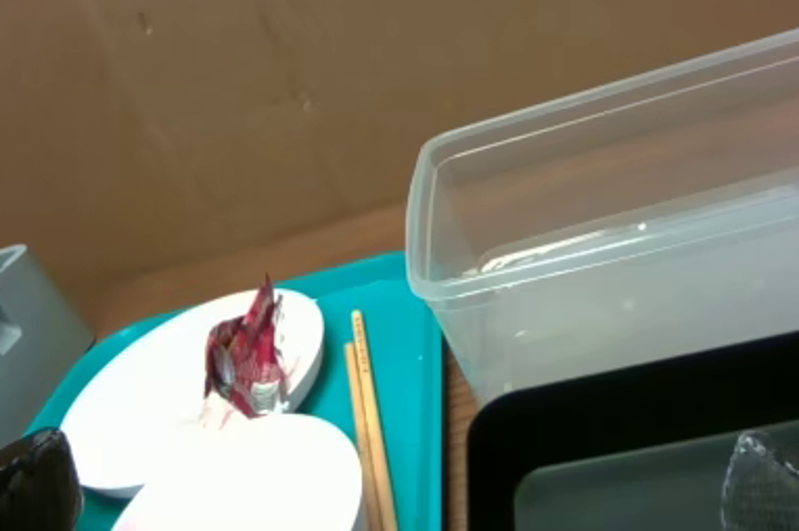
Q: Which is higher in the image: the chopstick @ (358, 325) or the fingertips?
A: The chopstick @ (358, 325) is higher in the image.
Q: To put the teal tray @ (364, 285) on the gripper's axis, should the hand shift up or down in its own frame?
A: Shift down.
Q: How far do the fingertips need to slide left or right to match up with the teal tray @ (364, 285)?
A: 2.8 centimeters to the left, approximately.
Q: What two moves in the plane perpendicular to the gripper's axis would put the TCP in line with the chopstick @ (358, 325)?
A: It's 2.9 centimeters to the left and 18.7 centimeters down in the gripper's frame.
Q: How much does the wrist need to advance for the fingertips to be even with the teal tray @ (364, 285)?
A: It's 37.6 centimeters.
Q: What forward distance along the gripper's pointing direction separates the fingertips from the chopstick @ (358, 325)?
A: I'd say 31.9 centimeters.
